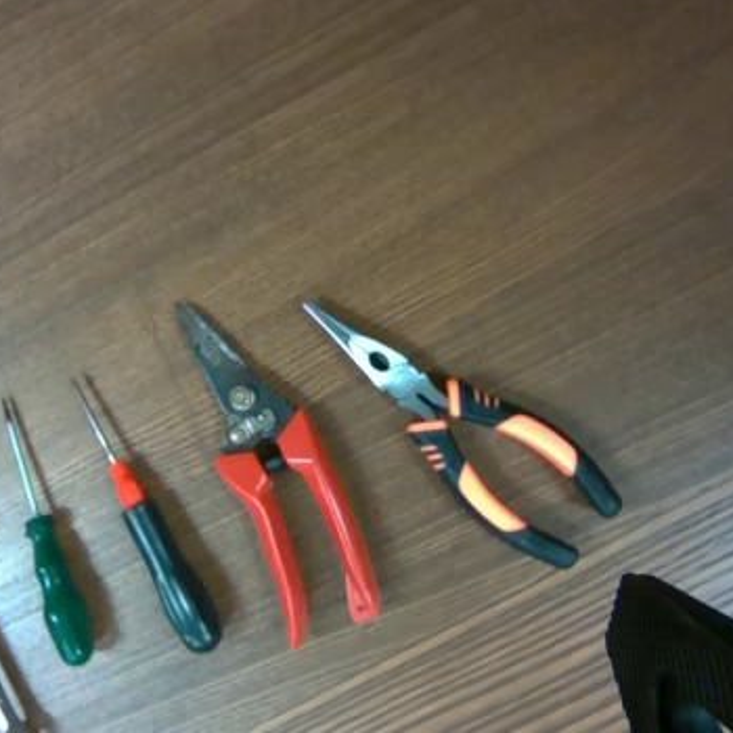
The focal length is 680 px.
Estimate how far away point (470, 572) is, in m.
0.311
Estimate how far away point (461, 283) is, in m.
0.325
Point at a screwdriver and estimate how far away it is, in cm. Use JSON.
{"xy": [187, 604], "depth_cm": 31.2}
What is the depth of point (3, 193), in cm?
37.1
